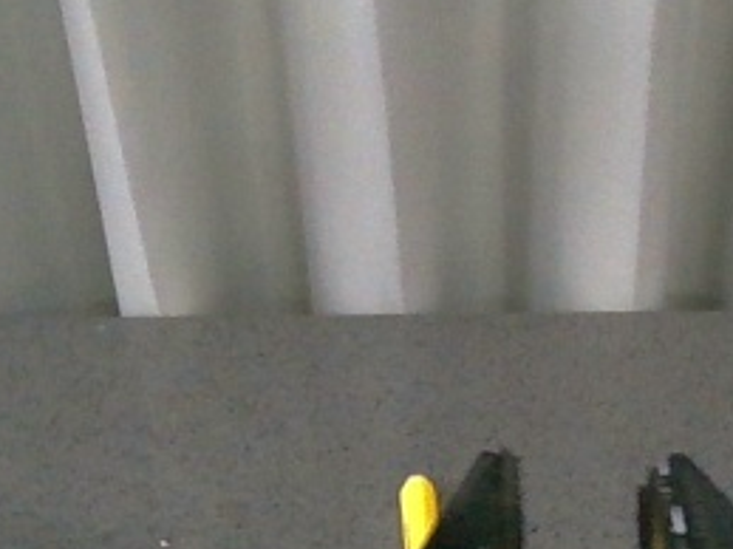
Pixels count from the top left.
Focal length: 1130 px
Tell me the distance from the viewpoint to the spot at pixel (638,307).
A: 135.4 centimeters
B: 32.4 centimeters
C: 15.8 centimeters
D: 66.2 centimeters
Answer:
D
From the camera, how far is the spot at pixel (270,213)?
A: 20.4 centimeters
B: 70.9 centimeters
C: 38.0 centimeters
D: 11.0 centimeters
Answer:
B
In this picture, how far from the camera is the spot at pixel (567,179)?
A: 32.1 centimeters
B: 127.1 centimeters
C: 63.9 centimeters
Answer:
C
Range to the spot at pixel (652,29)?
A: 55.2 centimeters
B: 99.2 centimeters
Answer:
A
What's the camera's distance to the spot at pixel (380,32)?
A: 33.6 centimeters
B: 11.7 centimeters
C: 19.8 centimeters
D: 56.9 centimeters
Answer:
D
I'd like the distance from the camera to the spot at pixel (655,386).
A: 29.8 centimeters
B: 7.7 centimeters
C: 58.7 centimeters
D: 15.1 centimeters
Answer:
C
